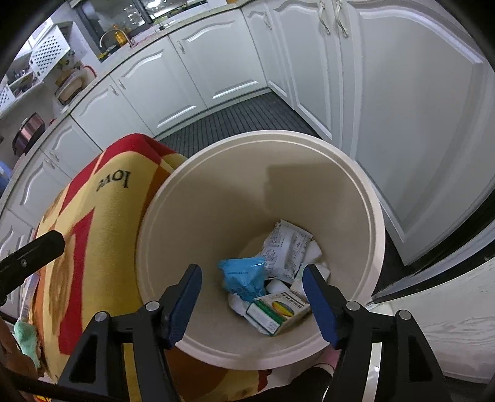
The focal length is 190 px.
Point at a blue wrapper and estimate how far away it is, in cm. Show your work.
Pixel: (243, 274)
Edges: (223, 282), (267, 279)
Size in pixels = √((267 − 223)² + (282 − 279)²) = 44 px
Physical size ≈ 7.3 cm
Distance = focal length × physical size / size in pixels = 190 × 7.3 / 44 = 31.5 cm
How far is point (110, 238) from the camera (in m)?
0.148
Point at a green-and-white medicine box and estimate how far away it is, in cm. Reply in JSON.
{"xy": [278, 311], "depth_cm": 21.7}
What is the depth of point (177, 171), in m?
0.243
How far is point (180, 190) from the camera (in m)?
0.253
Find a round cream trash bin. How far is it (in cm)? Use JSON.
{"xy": [365, 198], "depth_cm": 15.5}
